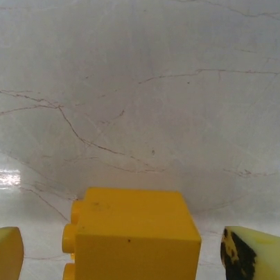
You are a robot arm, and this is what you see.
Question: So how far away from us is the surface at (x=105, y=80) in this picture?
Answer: 3.9 in

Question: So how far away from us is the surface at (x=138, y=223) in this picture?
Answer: 3.4 in

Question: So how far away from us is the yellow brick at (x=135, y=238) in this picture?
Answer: 3.2 in

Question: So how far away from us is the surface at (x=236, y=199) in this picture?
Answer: 4.6 in

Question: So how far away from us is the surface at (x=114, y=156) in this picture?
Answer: 4.2 in

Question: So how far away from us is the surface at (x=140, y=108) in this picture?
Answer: 4.0 in

